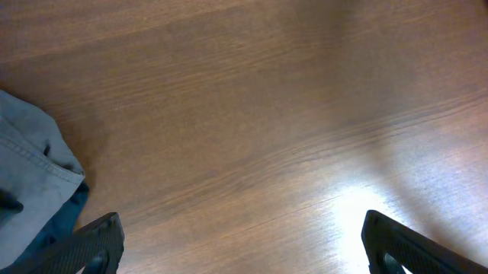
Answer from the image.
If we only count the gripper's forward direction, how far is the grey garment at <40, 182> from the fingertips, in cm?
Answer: The grey garment at <40, 182>: 16.0 centimetres.
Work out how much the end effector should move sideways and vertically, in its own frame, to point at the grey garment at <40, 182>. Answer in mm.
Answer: Move 237 millimetres left and 100 millimetres down.
